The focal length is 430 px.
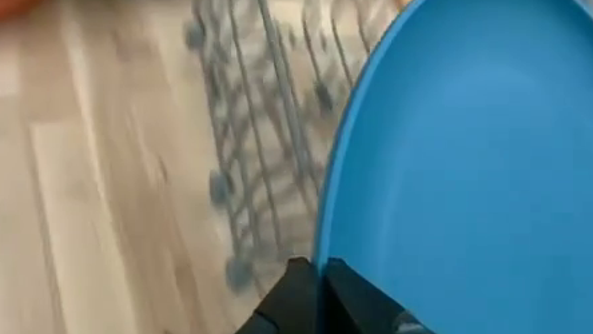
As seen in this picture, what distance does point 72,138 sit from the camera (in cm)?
38.4

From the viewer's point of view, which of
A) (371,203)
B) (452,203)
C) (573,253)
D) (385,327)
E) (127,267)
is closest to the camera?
(385,327)

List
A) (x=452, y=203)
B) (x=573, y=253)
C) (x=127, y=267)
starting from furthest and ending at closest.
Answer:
(x=127, y=267)
(x=573, y=253)
(x=452, y=203)

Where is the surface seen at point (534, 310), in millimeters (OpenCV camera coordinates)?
(97, 59, 176)

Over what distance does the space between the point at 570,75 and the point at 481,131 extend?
0.06m

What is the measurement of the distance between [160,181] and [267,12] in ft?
0.84

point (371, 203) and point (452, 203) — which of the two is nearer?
point (371, 203)

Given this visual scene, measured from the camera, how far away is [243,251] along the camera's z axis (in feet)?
1.25

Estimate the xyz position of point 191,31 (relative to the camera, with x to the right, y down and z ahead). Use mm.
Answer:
(-116, -149, 483)

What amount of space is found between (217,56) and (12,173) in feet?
0.77

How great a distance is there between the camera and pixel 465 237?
160mm

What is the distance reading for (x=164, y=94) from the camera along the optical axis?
43.5cm

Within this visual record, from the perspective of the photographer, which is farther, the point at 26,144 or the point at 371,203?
the point at 26,144

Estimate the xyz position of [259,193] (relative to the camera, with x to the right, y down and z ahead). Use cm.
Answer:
(-3.6, 2.5, 41.2)

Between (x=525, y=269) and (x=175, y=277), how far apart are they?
26.6cm

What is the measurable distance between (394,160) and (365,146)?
0.01m

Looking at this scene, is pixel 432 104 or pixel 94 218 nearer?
pixel 432 104

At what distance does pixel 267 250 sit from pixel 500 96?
0.26 meters

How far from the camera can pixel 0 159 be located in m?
0.35

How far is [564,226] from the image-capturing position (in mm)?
191

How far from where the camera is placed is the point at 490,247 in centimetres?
16.7

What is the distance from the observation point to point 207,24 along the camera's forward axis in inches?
19.49

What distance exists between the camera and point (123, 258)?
0.35 meters
